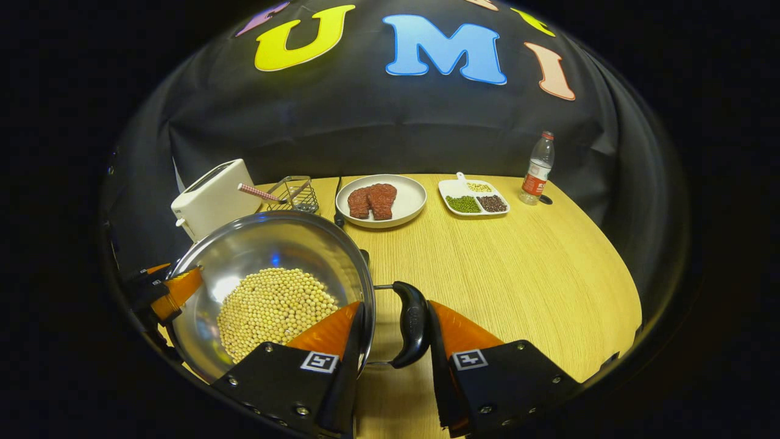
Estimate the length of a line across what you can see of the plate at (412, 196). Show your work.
Actual size ≈ 20.8 cm
Edges: (336, 201), (426, 201)
Size in the image = 426 − 336 = 90 px
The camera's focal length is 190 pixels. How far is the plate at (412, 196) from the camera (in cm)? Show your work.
Distance = focal length × actual size / size in the image = 190 × 20.8 / 90 = 43.9 cm
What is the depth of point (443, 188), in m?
0.490
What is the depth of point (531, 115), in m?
0.414
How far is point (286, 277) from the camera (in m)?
0.218
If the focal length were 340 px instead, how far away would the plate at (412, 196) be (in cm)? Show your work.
Distance = focal length × actual size / size in the image = 340 × 20.8 / 90 = 78.6 cm
